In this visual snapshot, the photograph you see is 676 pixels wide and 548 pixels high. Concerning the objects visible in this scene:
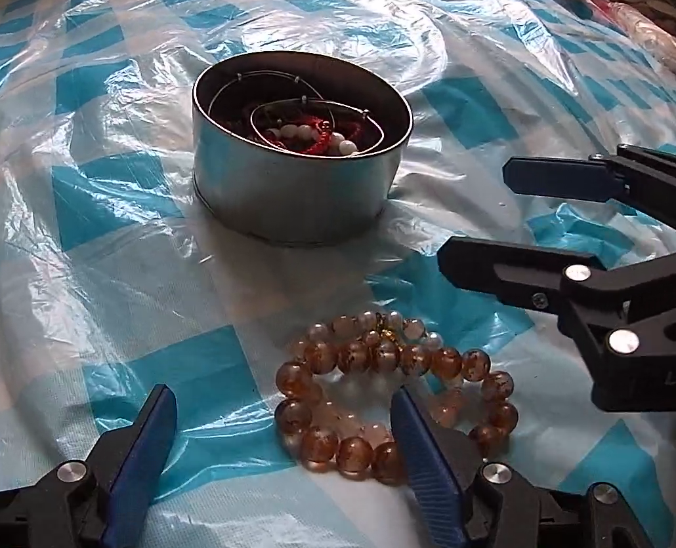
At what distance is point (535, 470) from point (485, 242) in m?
0.081

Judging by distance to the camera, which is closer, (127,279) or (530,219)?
(127,279)

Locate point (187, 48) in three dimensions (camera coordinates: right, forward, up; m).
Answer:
(-0.101, 0.243, 0.163)

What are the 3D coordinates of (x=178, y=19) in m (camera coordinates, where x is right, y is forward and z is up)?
(-0.135, 0.295, 0.235)

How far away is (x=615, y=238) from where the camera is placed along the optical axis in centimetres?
19.8

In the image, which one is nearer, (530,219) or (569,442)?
(569,442)

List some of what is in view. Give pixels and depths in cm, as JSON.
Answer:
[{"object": "round metal tin", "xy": [297, 190], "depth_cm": 14.8}]

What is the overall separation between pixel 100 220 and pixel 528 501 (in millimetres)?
176

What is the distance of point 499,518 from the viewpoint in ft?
0.205

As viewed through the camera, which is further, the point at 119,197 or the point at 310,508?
the point at 119,197

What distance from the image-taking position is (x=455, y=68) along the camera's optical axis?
262 millimetres

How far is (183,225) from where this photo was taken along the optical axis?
0.160 m

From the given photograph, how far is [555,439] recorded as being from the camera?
12.5cm

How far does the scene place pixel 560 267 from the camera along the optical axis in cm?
10.7

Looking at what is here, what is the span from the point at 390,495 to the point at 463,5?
557 mm

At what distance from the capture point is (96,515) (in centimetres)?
5.8

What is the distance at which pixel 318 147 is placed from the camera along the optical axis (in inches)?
6.95

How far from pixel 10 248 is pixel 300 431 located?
143mm
